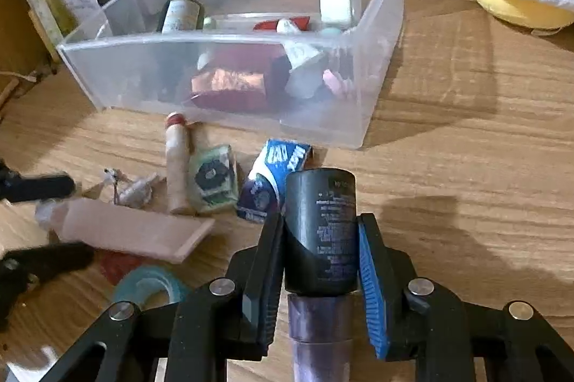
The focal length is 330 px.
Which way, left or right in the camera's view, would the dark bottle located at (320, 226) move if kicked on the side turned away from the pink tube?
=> left
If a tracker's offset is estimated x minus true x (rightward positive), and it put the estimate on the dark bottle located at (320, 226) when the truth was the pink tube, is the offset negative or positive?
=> positive
